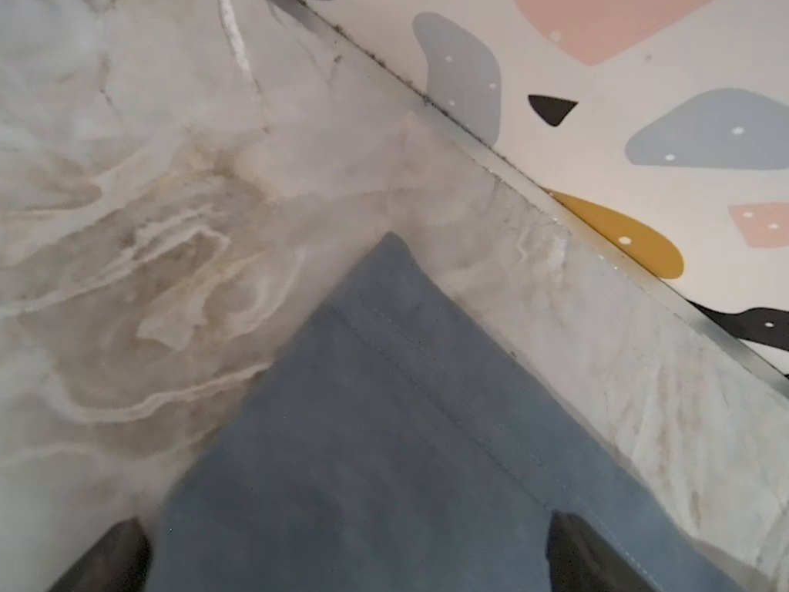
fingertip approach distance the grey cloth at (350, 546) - 0.2 inches.
